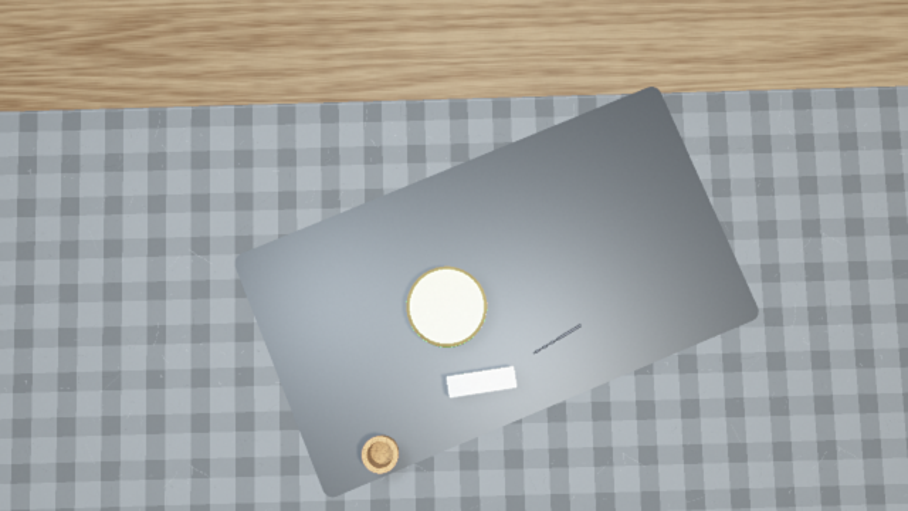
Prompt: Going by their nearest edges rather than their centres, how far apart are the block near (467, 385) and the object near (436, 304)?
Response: About 3.0 centimeters.

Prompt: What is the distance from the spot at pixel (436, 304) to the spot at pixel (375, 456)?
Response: About 17.4 centimeters.

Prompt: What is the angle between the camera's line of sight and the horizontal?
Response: About 84°.

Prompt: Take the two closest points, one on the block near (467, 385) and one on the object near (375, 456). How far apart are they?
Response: About 7.4 centimeters.

